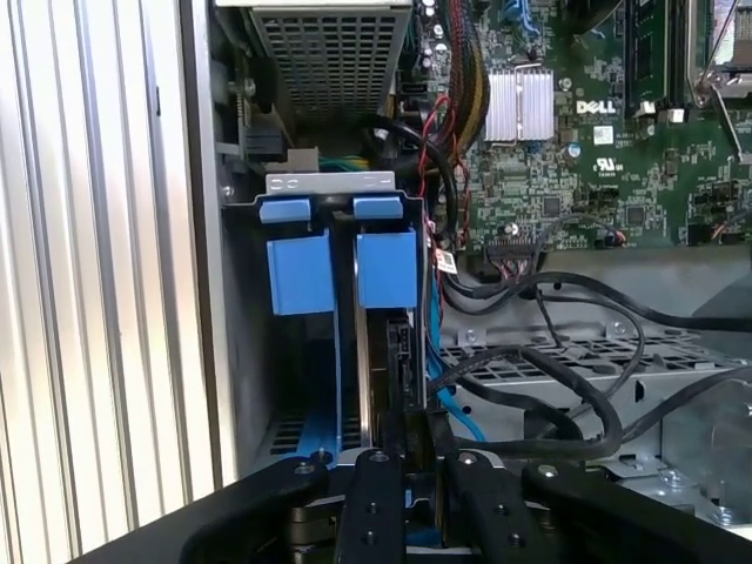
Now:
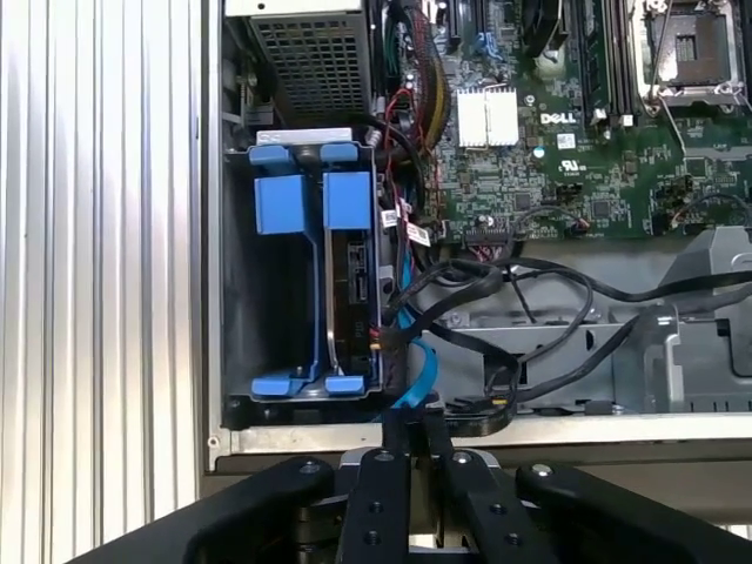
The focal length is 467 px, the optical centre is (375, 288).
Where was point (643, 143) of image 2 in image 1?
[687, 139]
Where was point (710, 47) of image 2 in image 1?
out of view
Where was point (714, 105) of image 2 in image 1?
out of view
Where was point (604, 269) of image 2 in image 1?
[631, 281]
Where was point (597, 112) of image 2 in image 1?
[645, 105]
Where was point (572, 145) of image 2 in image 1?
[610, 140]
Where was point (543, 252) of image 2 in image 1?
[569, 262]
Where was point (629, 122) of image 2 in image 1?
[679, 118]
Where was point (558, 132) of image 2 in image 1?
[595, 123]
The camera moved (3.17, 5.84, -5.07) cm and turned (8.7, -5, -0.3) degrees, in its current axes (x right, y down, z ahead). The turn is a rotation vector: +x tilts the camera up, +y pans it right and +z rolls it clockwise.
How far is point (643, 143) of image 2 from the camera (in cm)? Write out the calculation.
In image 1: (687, 139)
Lens distortion: small
Corrected for the turn = (687, 139) rotated by (-8.7, 5, 0.3) degrees = (737, 209)
Disparity in x = 737 - 643 = 94 px
Pixels from centre = 737 - 375 = 362 px
Depth = (focal length * move right - pixels from centre * move ahead) / disparity = (467 * 3.17 - 362 * (-5.07)) / 94 = (1480.39 - (-1835.34)) / 94 = 3315.73 / 94 = 35.3 cm
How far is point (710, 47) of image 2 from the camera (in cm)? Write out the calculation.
In image 1: out of view, so can't triangulate
Estimated depth ≈ 35.4 cm
